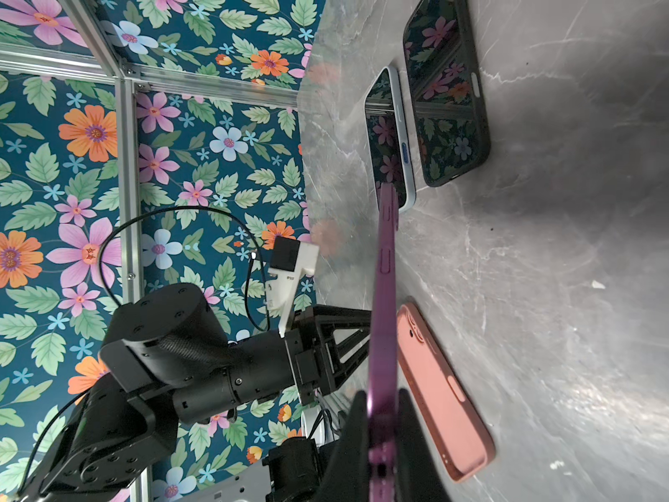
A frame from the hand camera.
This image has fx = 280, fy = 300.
(1) What is the distance between the camera and the surface at column 271, row 484? I need it in centimeters. Number only.
Solution: 43.6
(2) Tell me the distance between the surface at column 253, row 38 and the surface at column 271, row 484. I need it in centimeters. Number only.
Solution: 79.2
(3) Does the surface at column 635, row 286 or the surface at column 555, row 211 sit farther from the camera?
Solution: surface at column 555, row 211
